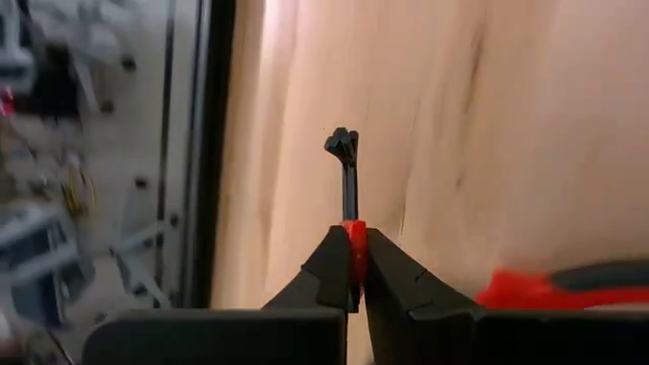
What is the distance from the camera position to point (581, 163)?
12.5cm

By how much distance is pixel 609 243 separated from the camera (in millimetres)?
122

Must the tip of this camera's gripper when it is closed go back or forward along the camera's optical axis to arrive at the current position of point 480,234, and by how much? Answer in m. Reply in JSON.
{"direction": "forward", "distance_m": 0.040}

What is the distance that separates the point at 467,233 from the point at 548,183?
39 mm

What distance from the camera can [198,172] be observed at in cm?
25.2

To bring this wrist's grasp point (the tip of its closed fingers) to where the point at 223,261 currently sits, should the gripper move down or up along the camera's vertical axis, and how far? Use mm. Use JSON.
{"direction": "down", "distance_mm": 42}

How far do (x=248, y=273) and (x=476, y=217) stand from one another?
168 millimetres

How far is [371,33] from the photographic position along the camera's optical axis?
17.4 centimetres

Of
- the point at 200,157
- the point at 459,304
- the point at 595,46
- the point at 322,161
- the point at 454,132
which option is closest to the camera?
the point at 459,304

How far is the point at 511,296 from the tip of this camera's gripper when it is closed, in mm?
81

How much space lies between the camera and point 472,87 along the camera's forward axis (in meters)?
0.147

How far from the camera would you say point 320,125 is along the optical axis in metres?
0.198

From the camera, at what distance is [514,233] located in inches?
5.54

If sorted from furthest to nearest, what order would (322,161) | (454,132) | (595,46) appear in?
(322,161) → (454,132) → (595,46)

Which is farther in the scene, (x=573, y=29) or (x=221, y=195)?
(x=221, y=195)

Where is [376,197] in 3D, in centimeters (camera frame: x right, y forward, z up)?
(2.7, 17.9, -0.7)

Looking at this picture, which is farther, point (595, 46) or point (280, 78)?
point (280, 78)

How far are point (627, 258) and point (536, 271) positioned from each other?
3.0 cm

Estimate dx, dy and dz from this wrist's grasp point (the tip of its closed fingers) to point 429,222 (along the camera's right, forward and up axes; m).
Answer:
(0.041, 0.053, 0.000)

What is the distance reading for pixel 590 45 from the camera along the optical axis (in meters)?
0.121

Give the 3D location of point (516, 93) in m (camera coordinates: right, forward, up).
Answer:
(0.079, 0.136, 0.038)

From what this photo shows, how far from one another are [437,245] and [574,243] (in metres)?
0.055

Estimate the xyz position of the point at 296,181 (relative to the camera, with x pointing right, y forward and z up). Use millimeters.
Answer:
(-20, 212, 2)

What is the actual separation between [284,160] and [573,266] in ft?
0.529

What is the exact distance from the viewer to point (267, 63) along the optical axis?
0.722ft

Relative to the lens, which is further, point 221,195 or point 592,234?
point 221,195

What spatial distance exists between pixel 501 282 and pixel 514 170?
0.049 m
